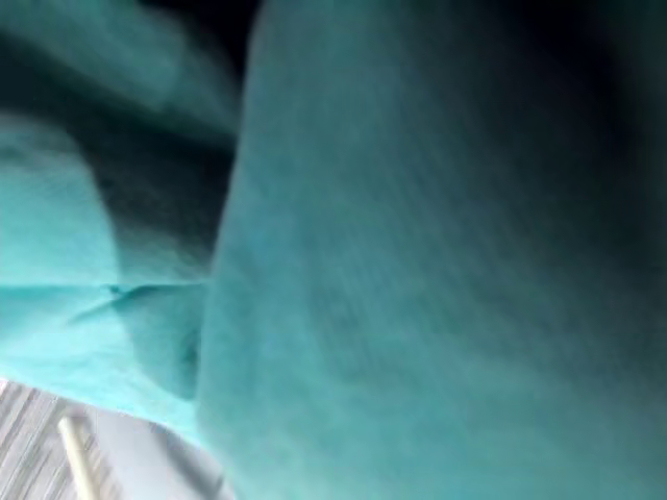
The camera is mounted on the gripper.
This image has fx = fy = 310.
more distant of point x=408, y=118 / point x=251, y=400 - Point x=251, y=400.
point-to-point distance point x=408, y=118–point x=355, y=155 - 1.0 cm.
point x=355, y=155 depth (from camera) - 5.4 cm.
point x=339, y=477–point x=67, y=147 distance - 8.9 cm.
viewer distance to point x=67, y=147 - 6.5 cm.
